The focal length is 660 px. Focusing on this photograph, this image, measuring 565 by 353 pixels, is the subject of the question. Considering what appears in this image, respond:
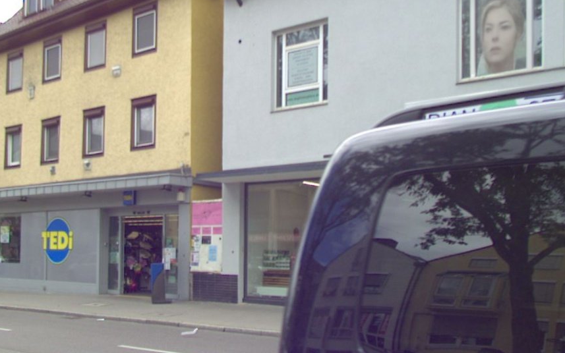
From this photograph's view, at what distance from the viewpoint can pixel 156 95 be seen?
18.6m

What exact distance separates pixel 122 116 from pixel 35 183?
4663mm

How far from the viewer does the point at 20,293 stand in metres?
21.4

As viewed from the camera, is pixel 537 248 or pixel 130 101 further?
pixel 130 101

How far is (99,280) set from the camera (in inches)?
761

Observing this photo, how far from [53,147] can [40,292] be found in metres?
4.73

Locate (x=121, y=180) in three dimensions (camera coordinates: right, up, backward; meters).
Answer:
(-4.46, -0.08, -17.83)

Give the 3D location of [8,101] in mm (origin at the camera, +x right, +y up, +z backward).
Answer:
(-9937, 2675, -23048)

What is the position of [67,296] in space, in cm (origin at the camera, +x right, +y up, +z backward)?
(-651, -352, -1910)

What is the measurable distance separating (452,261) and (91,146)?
19.8 m

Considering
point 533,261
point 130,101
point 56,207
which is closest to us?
point 533,261

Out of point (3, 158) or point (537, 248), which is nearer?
point (537, 248)

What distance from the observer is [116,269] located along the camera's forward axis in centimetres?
1980

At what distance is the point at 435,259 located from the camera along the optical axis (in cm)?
176

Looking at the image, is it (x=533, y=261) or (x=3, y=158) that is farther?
(x=3, y=158)

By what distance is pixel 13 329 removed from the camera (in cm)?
1153

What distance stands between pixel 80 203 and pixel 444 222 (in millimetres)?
19433

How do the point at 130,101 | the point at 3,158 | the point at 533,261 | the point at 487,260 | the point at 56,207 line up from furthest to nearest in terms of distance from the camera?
1. the point at 3,158
2. the point at 56,207
3. the point at 130,101
4. the point at 487,260
5. the point at 533,261

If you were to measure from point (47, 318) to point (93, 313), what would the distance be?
1.04m

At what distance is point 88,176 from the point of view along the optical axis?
20.1 metres

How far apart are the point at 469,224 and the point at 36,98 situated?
22.4m

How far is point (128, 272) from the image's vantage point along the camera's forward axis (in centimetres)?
2086

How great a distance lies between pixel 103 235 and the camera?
19578 millimetres
